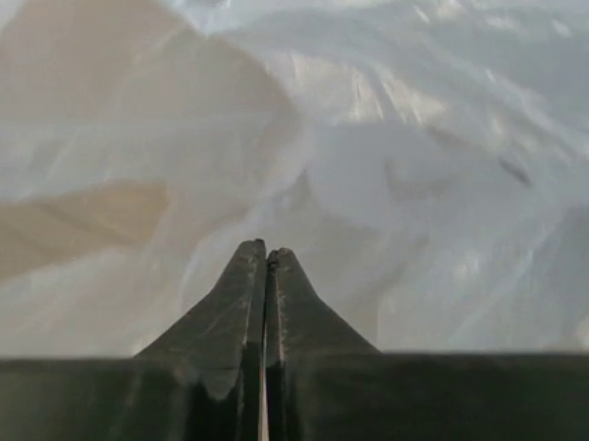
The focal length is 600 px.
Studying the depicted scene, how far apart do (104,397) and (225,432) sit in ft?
0.057

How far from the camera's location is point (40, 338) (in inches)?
15.81

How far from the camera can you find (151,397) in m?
0.034

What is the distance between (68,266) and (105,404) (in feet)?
1.317

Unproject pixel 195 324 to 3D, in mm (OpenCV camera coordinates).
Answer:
(-16, 16, 94)

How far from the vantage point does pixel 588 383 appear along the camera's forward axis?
35 millimetres

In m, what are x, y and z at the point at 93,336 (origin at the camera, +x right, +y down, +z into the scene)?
(-0.132, 0.076, 0.391)

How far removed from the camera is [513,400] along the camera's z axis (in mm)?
34

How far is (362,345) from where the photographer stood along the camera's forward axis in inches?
3.39

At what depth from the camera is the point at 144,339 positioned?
37.9 centimetres

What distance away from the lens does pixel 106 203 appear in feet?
1.348

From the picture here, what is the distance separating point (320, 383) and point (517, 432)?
0.036ft

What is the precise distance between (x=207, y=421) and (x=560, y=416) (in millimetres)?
24

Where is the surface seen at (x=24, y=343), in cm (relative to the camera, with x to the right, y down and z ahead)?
(-18.4, 8.4, 40.4)

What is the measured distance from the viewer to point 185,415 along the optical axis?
0.128 ft

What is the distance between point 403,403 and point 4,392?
0.022 metres

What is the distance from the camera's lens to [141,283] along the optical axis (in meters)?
0.388
